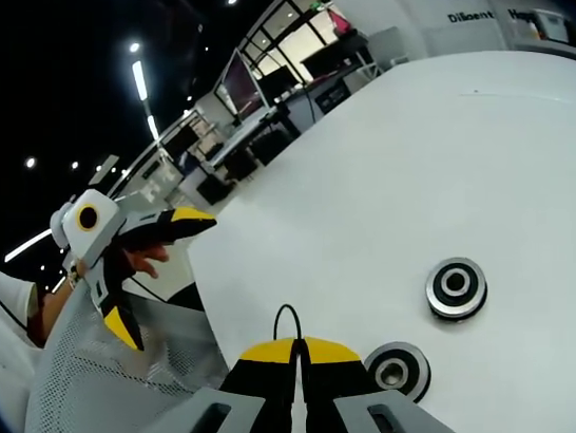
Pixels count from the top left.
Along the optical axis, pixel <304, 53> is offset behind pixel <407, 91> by 2639 mm.
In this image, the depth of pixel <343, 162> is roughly 347 mm.
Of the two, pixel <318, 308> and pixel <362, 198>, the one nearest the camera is pixel <318, 308>.
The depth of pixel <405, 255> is 161 mm.
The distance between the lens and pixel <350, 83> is 1933 mm.
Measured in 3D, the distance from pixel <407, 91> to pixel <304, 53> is 3630 mm.
